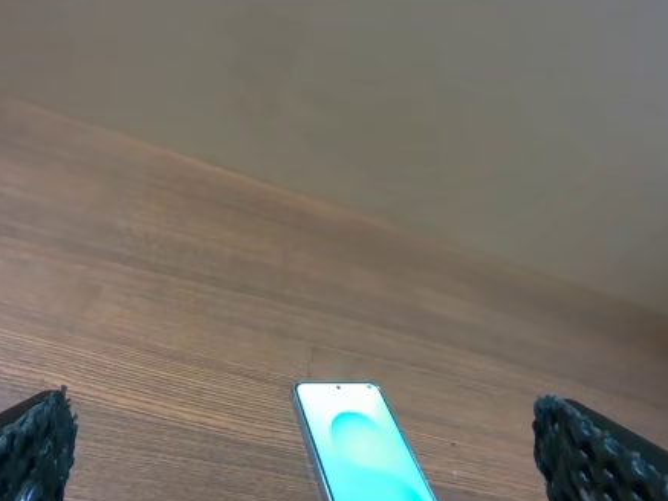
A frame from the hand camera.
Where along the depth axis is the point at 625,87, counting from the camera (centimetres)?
Around 58.8 cm
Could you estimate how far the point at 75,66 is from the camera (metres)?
Around 0.523 m
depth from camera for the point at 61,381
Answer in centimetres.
Around 27.5 cm
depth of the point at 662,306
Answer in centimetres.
Around 77.2 cm
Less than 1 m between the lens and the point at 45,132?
Yes
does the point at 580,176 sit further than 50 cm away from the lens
Yes
